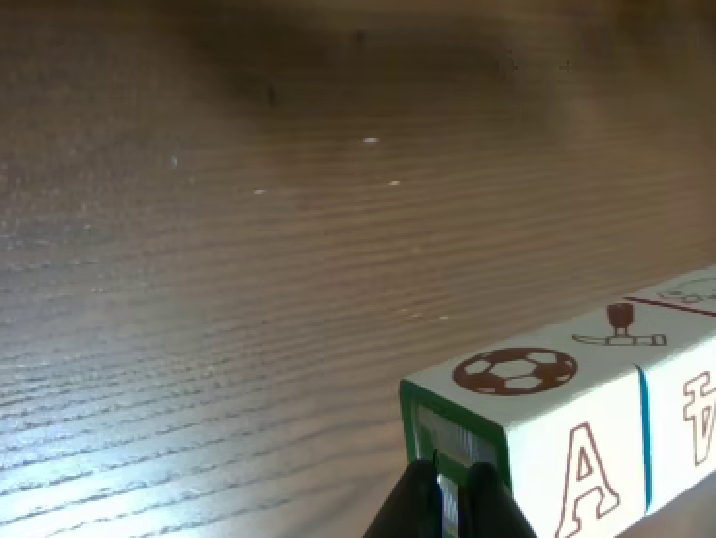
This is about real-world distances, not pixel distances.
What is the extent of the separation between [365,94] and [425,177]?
0.039 metres

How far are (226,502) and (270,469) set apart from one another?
17mm

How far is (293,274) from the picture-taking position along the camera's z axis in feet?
0.720

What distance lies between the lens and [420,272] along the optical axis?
24.3cm

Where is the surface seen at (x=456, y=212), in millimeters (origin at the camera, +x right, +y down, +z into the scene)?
(40, -22, 248)

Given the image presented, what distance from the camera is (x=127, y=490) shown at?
0.204m

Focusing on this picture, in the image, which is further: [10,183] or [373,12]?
[373,12]

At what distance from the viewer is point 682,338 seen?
0.355 feet

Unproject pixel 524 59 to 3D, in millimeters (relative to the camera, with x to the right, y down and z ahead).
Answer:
(69, -87, 253)

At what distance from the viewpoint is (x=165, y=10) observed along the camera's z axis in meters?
0.190

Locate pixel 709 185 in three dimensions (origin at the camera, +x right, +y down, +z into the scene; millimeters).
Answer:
(194, -46, 325)

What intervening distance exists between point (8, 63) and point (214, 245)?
0.071 metres

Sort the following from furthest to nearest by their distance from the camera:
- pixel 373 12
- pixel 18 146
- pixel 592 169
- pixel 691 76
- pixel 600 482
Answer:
pixel 691 76 > pixel 592 169 > pixel 373 12 > pixel 18 146 > pixel 600 482

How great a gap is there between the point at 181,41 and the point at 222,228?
0.183 ft

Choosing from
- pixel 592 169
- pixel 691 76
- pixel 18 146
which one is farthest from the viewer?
pixel 691 76

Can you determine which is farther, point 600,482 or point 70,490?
point 70,490

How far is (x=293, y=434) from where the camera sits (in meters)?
0.228

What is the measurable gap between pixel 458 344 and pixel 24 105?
16.7cm

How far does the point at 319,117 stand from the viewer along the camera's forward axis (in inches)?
8.50

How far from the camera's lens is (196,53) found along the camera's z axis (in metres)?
0.196

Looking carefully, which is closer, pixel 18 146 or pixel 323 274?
pixel 18 146

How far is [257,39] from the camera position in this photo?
0.666 feet
